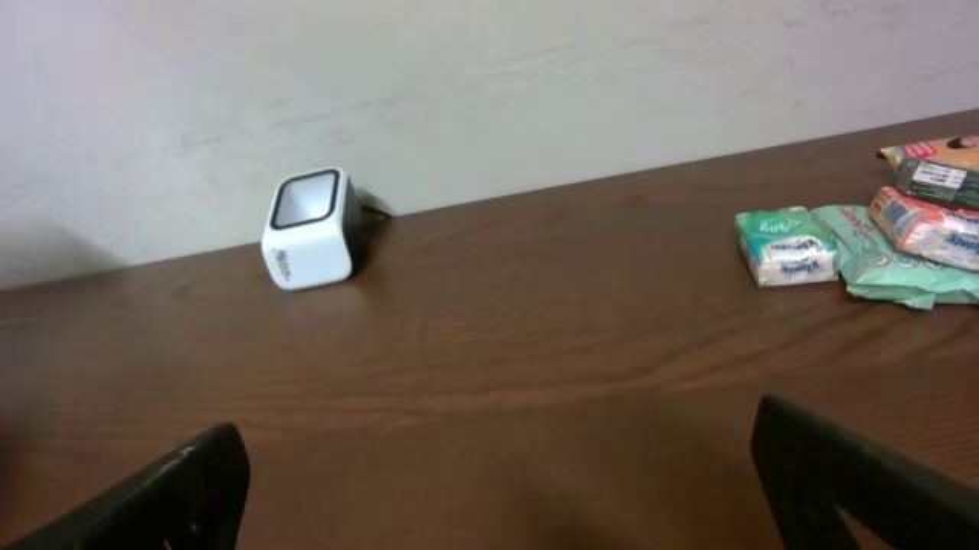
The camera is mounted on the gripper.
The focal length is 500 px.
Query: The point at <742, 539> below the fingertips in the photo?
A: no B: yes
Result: B
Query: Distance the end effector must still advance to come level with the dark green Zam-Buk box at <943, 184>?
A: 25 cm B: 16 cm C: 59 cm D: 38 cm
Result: A
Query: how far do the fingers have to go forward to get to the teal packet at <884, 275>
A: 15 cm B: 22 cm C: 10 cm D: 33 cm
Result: B
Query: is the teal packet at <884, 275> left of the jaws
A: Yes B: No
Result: B
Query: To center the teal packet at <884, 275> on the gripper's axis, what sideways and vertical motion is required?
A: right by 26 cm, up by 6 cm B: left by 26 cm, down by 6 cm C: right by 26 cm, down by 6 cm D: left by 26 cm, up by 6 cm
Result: C
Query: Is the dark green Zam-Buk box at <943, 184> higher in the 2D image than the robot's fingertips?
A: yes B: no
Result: A
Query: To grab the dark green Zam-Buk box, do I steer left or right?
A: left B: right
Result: B
